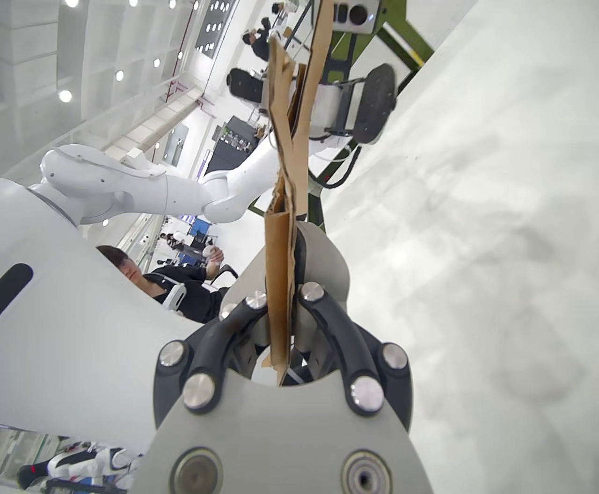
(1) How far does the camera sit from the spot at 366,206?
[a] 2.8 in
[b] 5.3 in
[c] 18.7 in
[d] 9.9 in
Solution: c
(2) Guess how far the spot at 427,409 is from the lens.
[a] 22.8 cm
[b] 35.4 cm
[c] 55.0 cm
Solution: a
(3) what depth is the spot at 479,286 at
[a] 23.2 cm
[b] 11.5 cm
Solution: a
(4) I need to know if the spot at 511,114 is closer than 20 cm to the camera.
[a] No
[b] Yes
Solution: a
